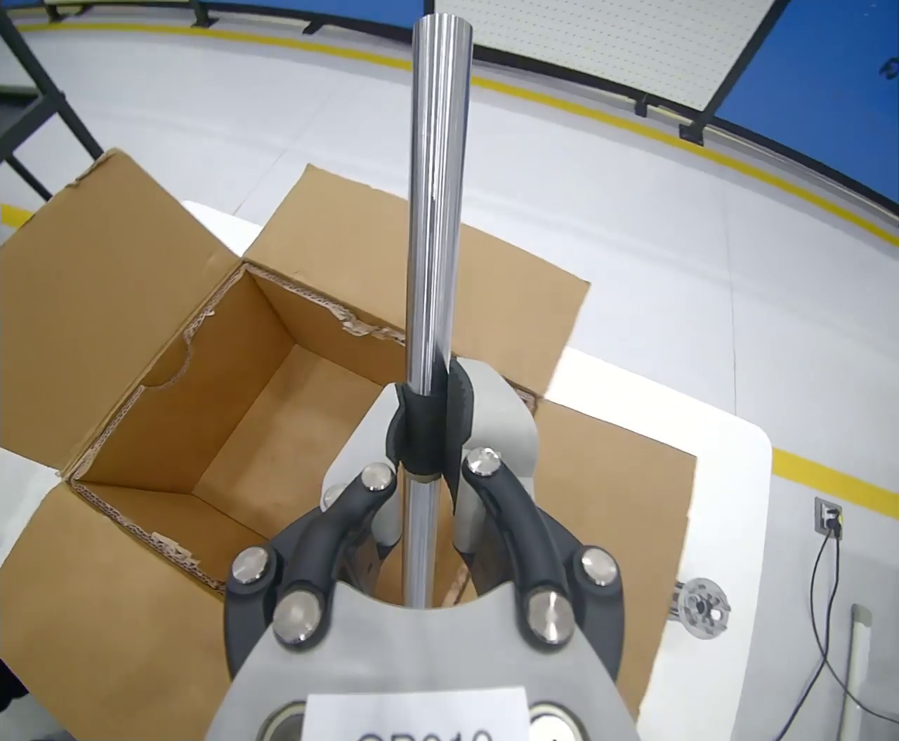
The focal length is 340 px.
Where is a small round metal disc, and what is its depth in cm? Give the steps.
Location: (699, 608)
Edges: (694, 635), (707, 578)
Span in the image = √((707 - 694)² + (635 - 578)²) = 58 px
True span ≈ 5.7 cm
Distance from the camera = focal length · true span / span in the image = 340 · 5.7 / 58 = 33.4 cm
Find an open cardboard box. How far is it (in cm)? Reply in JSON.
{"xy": [232, 392], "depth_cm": 38.4}
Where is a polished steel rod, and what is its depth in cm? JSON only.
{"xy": [436, 211], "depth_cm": 11.1}
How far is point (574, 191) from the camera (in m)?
1.52
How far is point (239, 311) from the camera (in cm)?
33.8
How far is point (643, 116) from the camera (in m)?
1.76
